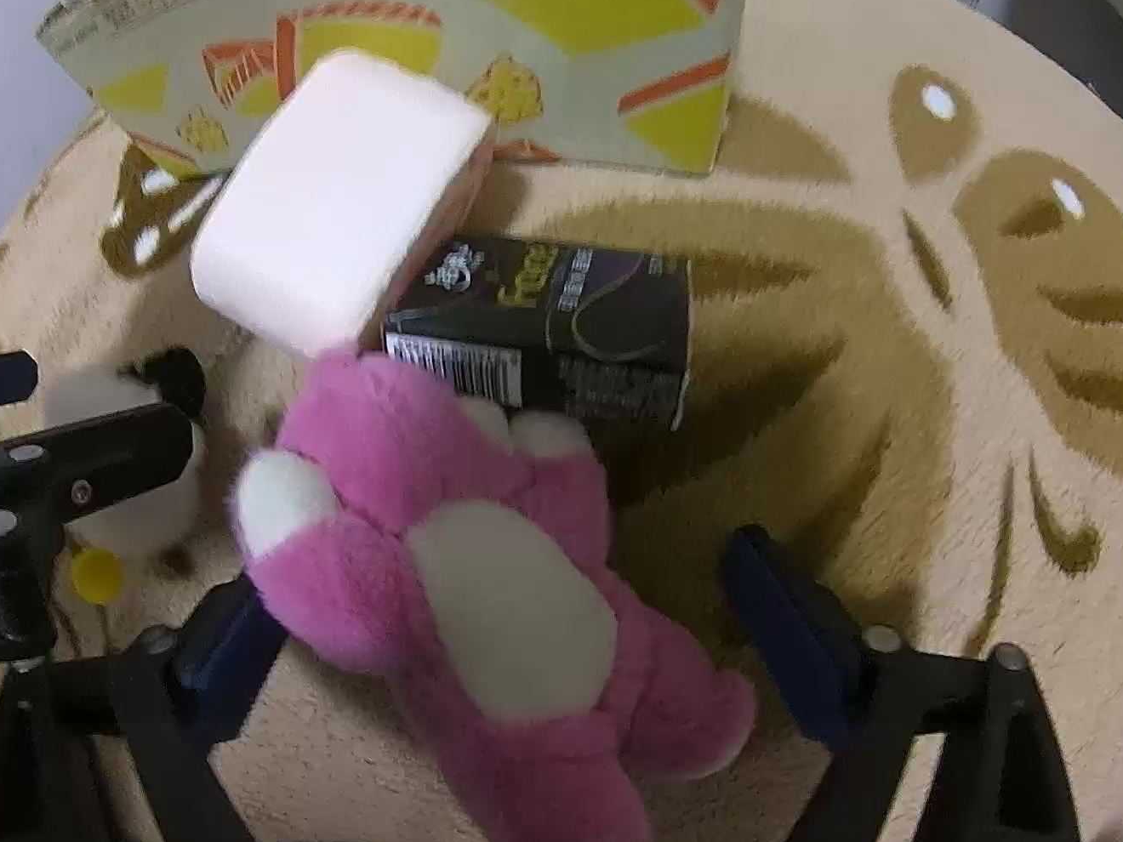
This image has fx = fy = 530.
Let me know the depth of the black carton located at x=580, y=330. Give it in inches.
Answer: Estimated at 4.0 in.
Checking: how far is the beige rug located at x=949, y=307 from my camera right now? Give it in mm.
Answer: Somewhere near 120 mm.
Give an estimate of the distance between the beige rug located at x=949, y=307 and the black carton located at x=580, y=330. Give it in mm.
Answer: Looks like 122 mm.
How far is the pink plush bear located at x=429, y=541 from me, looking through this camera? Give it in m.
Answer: About 0.081 m.
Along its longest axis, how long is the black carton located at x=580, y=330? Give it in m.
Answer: It comes to about 0.061 m.
